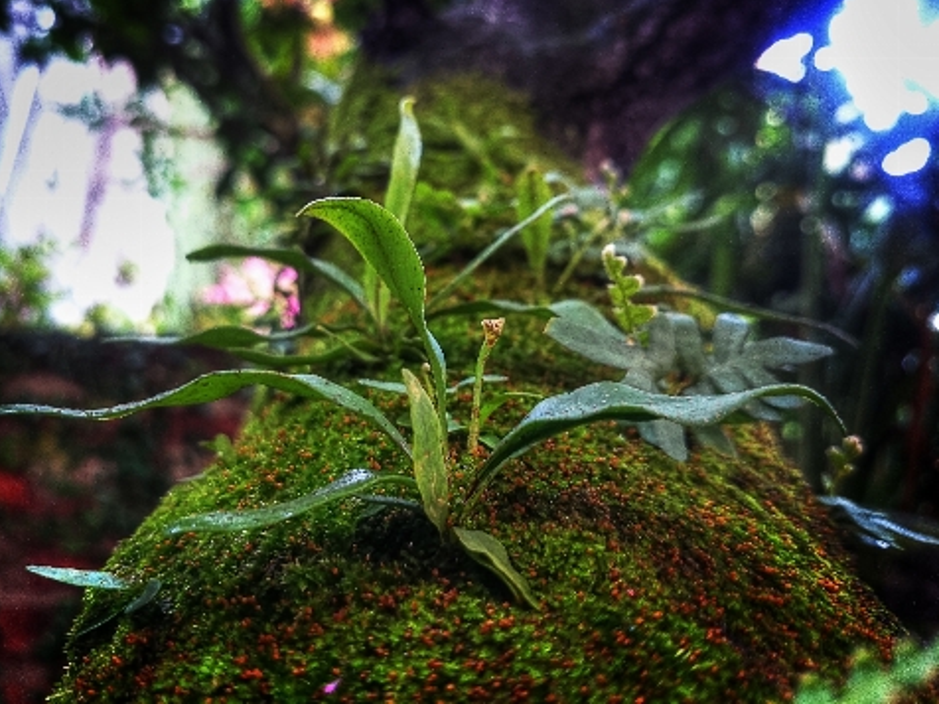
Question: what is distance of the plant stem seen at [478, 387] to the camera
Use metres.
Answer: 0.166

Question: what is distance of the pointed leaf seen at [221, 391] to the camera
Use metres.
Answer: 0.163

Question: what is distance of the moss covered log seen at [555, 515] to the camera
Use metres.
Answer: 0.165

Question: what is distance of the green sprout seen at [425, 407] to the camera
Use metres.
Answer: 0.144

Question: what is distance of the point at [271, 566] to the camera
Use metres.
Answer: 0.156

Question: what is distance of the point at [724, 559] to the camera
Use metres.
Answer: 0.161

